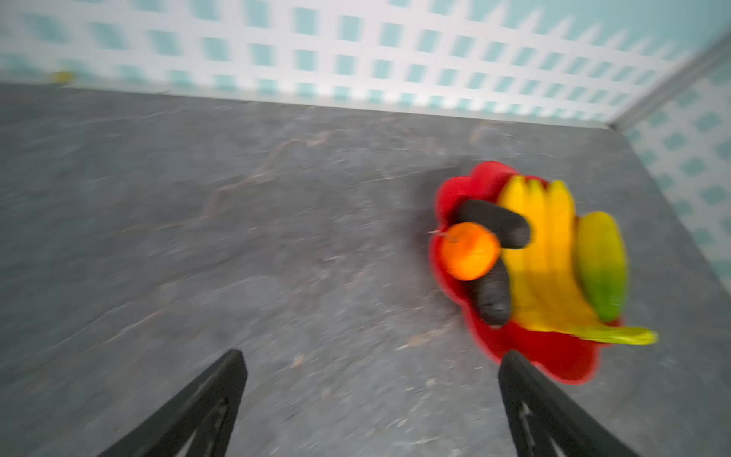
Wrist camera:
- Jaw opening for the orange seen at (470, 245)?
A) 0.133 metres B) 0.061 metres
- B
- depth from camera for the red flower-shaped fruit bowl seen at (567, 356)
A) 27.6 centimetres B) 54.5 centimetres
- A
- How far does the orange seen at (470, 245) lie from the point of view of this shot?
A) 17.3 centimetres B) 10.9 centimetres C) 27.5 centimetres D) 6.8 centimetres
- C
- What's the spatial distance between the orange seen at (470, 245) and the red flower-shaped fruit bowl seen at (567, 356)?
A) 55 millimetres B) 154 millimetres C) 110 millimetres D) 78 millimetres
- B
